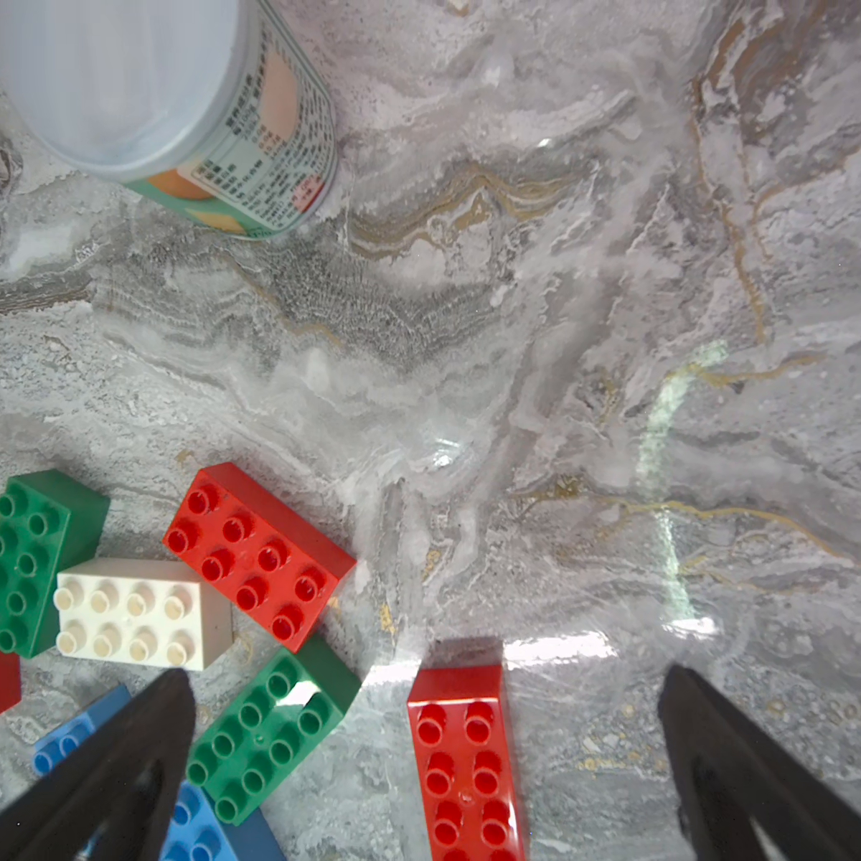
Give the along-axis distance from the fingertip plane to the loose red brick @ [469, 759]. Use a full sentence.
For the fingertips to be even with the loose red brick @ [469, 759], the arm must advance 3.5 centimetres.
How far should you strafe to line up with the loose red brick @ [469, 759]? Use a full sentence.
The off-center distance of the loose red brick @ [469, 759] from the gripper centerline is 1.5 centimetres to the right.
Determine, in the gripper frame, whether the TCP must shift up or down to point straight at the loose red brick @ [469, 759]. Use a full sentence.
To aim directly at the loose red brick @ [469, 759], the end effector must shift, in its own frame, down.
